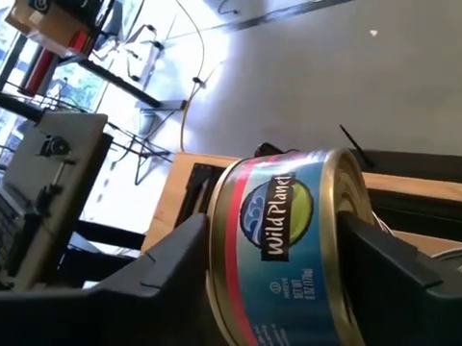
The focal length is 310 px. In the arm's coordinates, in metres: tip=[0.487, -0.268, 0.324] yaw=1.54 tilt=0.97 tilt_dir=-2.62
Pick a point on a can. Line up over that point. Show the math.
Can: at (276, 292)
Spot straight below the gripper: (276, 226)
Gap right in the picture ~ 0.005 m
Gap up in the picture ~ -0.022 m
Picture right, in the arm's axes = (cos(yaw), sin(yaw)) = (cos(1.54), sin(1.54)) = (0.031, 1.000)
Picture up, in the arm's axes = (-sin(yaw), cos(yaw)) = (-1.000, 0.031)
Move = gap right * picture right + gap up * picture up = 0.005 * (0.031, 1.000) + (-0.022) * (-1.000, 0.031) = (0.022, 0.004) m
Target = tip + move = (0.487, -0.268) + (0.022, 0.004) = (0.509, -0.264) m
Distance to move = sqrt(0.022**2 + 0.004**2) = 0.022 m
Lined up to begin with (within 0.02 m)? 0.022 >= 0.02, so no
